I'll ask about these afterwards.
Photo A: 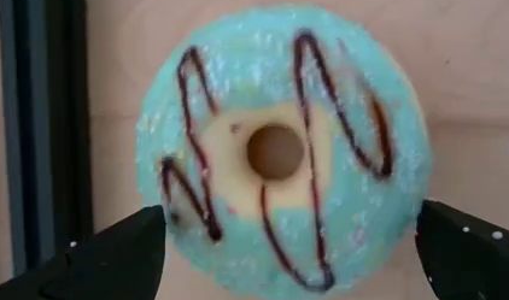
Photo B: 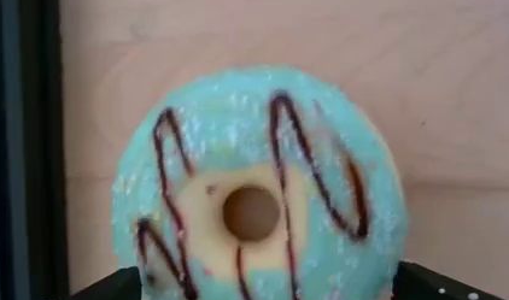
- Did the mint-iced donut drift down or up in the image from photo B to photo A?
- Up.
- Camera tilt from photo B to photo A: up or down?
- Down.
